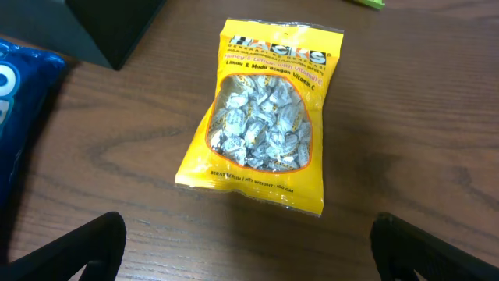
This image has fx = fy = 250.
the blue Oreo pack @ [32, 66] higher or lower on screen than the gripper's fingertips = higher
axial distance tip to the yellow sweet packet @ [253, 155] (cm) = 9.2
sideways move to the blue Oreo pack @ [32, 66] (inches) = 7.0 left
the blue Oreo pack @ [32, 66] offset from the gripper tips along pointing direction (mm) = 138
